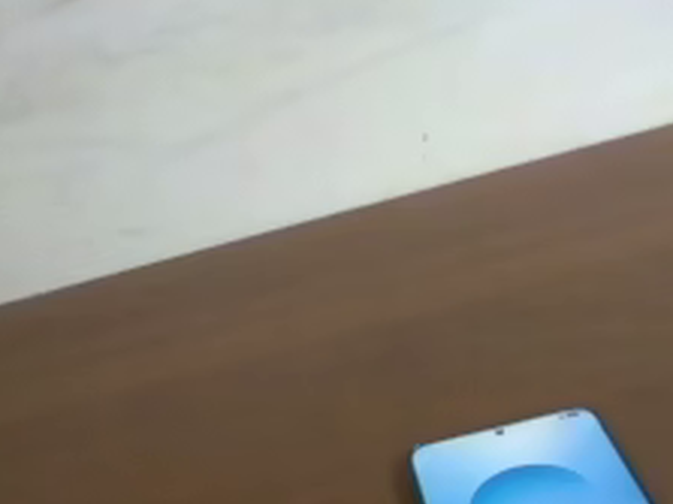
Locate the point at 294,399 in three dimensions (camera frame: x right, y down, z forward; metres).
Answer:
(-0.020, 0.069, 0.450)

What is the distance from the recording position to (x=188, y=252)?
63.0 cm

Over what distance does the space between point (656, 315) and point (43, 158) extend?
0.359 metres

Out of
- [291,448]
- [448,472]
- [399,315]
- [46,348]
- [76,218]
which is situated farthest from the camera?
[76,218]

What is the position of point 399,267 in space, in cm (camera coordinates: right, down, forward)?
(3.3, 0.9, 54.9)

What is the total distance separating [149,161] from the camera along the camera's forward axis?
1.979 ft

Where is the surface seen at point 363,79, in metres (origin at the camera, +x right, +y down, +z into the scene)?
(0.014, -0.101, 0.606)

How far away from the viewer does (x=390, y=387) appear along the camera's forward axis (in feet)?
1.459

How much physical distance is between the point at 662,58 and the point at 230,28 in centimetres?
26.4

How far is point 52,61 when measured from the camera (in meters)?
0.571

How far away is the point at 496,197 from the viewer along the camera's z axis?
0.604m

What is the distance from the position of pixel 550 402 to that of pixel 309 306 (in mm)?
161

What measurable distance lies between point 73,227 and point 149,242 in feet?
0.159

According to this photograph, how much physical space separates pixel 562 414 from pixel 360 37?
29.1 cm

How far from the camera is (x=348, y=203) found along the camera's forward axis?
2.085ft

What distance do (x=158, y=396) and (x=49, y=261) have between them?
0.593 feet

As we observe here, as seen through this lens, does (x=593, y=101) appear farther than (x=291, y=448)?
Yes

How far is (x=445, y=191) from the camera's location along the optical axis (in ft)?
2.066

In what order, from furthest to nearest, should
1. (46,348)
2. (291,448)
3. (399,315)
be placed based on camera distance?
(46,348), (399,315), (291,448)

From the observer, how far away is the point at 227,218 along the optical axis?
2.052 ft

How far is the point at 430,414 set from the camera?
420mm

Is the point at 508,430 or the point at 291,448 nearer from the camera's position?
the point at 508,430

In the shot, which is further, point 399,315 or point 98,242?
point 98,242
